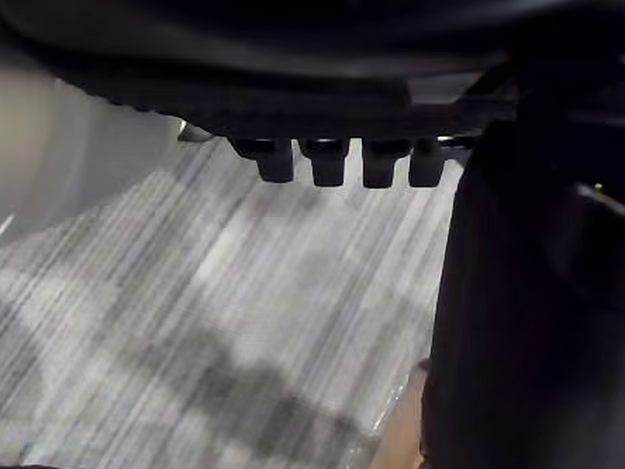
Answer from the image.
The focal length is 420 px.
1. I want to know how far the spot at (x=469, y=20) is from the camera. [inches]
About 1.7 inches from the camera.
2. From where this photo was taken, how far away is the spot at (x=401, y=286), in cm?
72.5 centimetres.
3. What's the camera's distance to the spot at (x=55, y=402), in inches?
Its depth is about 21.8 inches.
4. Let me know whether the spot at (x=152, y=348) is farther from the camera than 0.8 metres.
no
